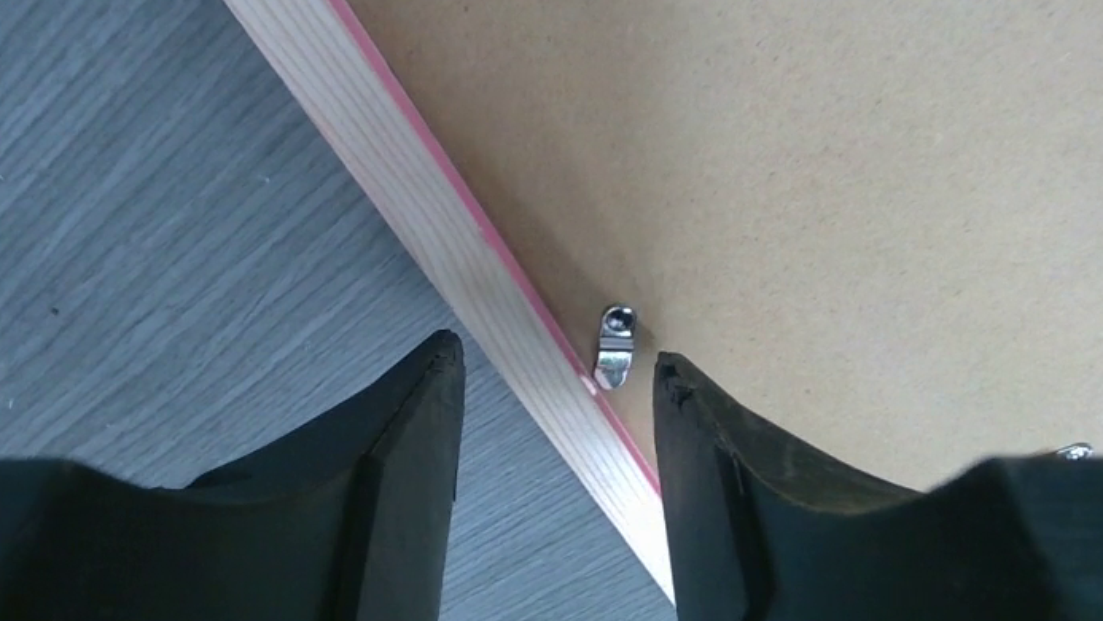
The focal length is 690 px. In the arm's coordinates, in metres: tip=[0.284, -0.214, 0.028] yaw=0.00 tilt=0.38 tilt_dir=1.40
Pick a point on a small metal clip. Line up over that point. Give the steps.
Small metal clip: at (618, 316)
Spot straight below the gripper: (559, 361)
Offset right in the image: about 0.013 m
Offset up in the image: about 0.007 m
Image right, in the arm's axes = (cos(yaw), sin(yaw)) = (cos(0.00), sin(0.00)) = (1.000, 0.000)
Image up, in the arm's axes = (-sin(yaw), cos(yaw)) = (0.000, 1.000)
Move = offset right * image right + offset up * image up = 0.013 * (1.000, 0.000) + 0.007 * (0.000, 1.000) = (0.013, 0.007) m
Goal = tip + move = (0.284, -0.214) + (0.013, 0.007) = (0.297, -0.207) m
Distance to move = sqrt(0.013^2 + 0.007^2) = 0.015 m
Lined up before the move (within 0.02 m)? 0.015 < 0.02, so yes
